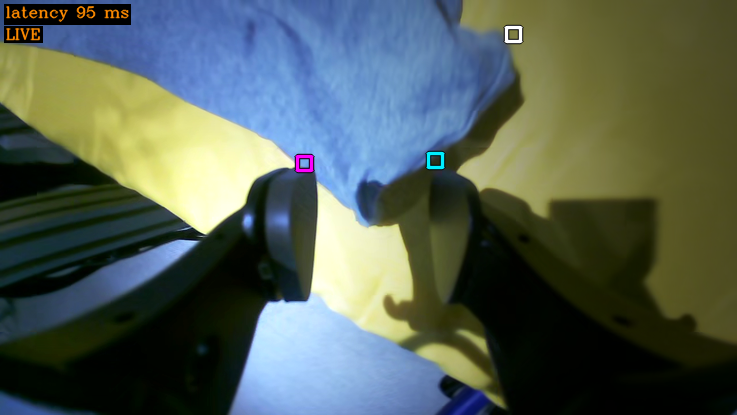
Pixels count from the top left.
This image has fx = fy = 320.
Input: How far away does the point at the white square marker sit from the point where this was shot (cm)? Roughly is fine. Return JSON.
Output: {"answer_cm": 16}
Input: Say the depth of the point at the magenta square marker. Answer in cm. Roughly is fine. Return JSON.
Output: {"answer_cm": 20}
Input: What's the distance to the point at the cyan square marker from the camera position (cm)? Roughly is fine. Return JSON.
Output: {"answer_cm": 18}
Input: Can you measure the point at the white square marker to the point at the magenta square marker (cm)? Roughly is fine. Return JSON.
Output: {"answer_cm": 13}
